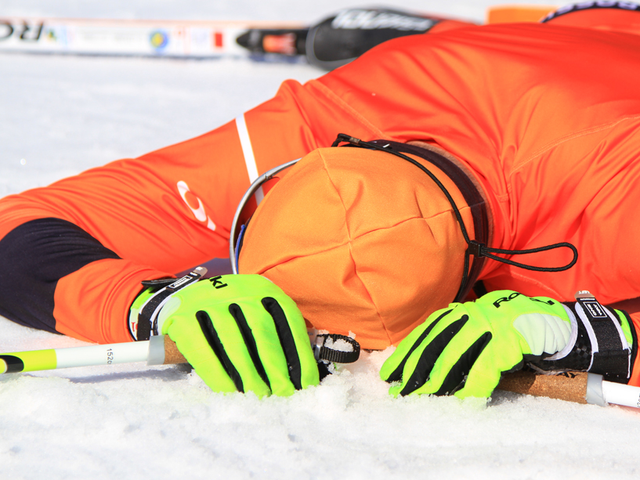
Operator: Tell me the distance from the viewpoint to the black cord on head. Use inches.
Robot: 30.4 inches
